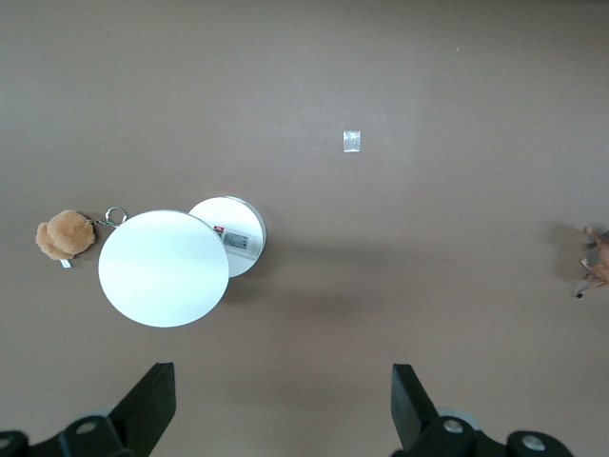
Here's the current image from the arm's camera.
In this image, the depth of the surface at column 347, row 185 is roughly 548mm.
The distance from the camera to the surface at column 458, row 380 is 601mm.
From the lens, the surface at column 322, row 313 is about 582mm away.
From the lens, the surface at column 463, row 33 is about 512mm away.
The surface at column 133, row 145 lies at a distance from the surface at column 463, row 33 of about 498mm.
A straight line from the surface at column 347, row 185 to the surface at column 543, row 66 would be 323mm long.
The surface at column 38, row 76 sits 523mm from the camera.
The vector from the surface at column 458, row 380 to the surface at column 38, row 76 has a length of 788mm.
